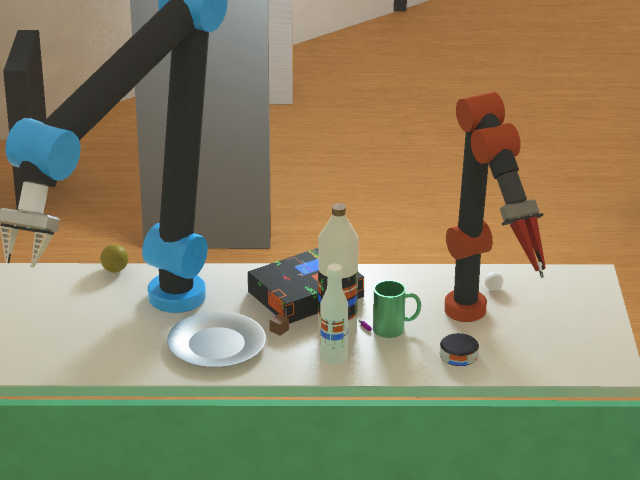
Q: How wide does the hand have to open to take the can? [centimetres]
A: Approx. 8cm
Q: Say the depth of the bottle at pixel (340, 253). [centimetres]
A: Approx. 383cm
